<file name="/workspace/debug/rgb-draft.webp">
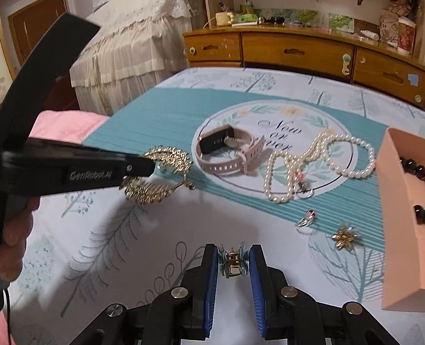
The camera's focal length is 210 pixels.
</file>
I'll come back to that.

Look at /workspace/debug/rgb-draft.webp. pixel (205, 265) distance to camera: 89 mm
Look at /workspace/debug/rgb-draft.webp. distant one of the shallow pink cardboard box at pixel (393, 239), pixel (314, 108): Pixel (314, 108)
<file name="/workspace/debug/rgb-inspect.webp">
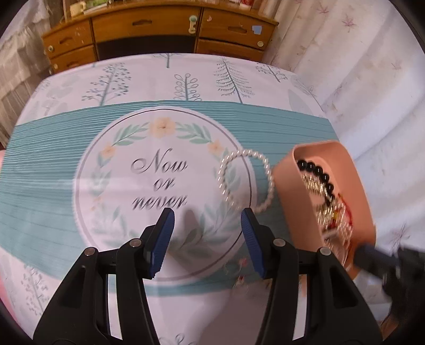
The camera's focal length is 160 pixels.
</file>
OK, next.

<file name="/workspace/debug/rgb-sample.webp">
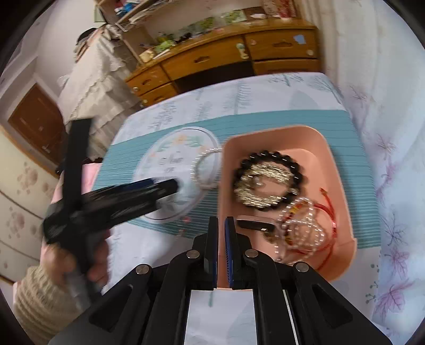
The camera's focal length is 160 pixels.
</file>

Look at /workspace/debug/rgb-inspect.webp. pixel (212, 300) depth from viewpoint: 119 mm
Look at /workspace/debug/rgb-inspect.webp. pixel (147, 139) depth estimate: 179 mm
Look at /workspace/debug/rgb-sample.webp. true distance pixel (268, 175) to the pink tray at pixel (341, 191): 101 mm
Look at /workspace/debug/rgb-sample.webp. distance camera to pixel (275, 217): 186 mm
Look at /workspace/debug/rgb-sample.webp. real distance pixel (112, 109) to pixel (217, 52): 903 mm
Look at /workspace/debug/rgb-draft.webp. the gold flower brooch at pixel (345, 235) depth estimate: 139 mm
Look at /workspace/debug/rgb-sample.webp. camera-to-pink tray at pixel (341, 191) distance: 127 mm
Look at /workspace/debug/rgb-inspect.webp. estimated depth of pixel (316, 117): 270 mm
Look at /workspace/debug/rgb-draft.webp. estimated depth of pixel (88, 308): 131 mm
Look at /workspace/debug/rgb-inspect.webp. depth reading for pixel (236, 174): 180 mm
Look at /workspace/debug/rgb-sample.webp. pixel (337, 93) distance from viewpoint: 241 mm
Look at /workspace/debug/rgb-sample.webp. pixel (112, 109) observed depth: 977 mm
